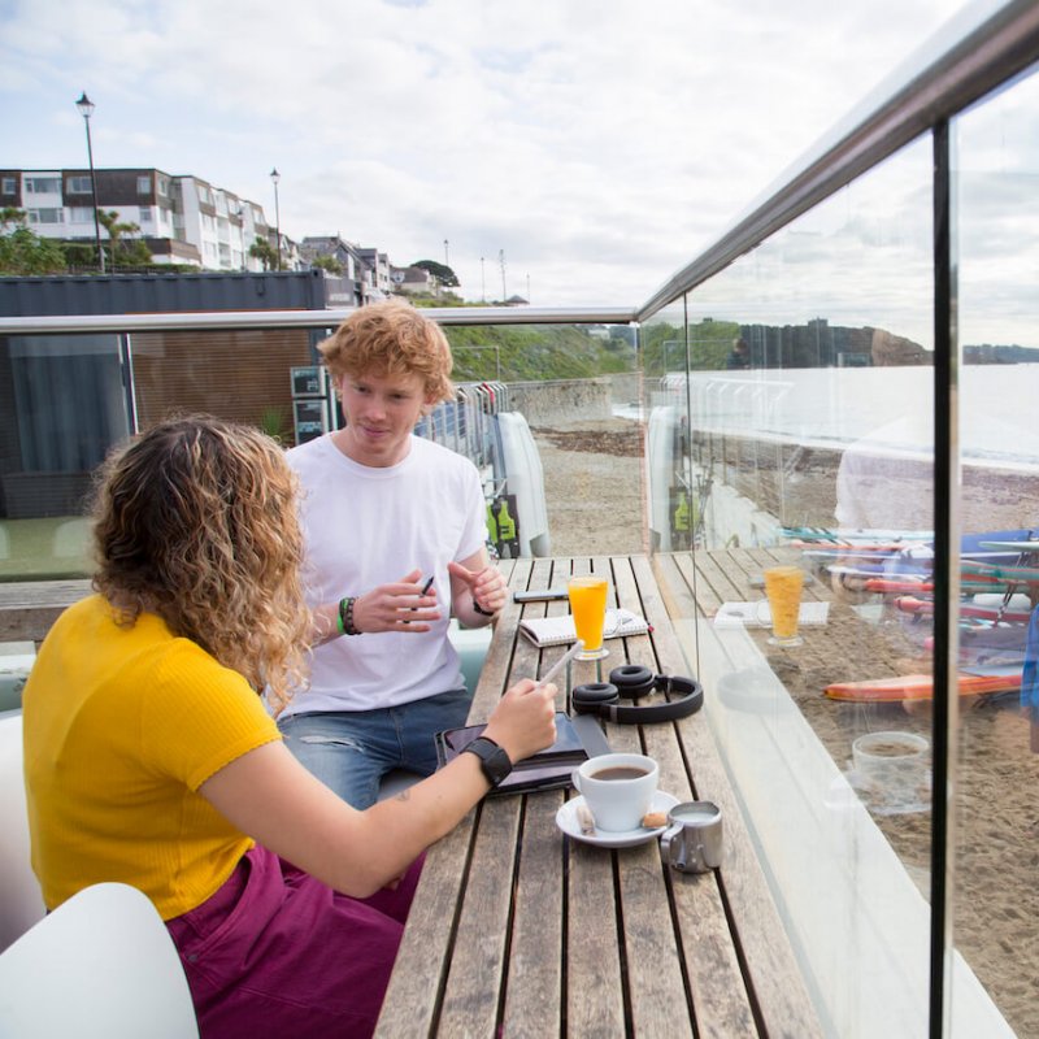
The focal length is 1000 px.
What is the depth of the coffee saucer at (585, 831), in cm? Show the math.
Edge pixels: (557, 811), (677, 805)
Actual size ~ 14.2 cm
Size in the image = sqrt((677 - 557)**2 + (811 - 805)**2) = 120 px
Distance = focal length * actual size / size in the image = 1000 * 14.2 / 120 = 118.3 cm
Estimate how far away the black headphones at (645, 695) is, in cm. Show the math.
Edge pixels: (572, 692), (703, 698)
Actual size ~ 21.3 cm
Size in the image = sqrt((703 - 572)**2 + (698 - 692)**2) = 131 px
Distance = focal length * actual size / size in the image = 1000 * 21.3 / 131 = 162.6 cm
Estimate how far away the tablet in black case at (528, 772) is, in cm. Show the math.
Edge pixels: (439, 767), (607, 743)
Actual size ~ 24.4 cm
Size in the image = sqrt((607 - 439)**2 + (767 - 743)**2) = 170 px
Distance = focal length * actual size / size in the image = 1000 * 24.4 / 170 = 143.5 cm
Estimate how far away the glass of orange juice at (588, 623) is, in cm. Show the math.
Edge pixels: (587, 577), (587, 660)
Actual size ~ 15.9 cm
Size in the image = 660 - 577 = 83 px
Distance = focal length * actual size / size in the image = 1000 * 15.9 / 83 = 191.6 cm
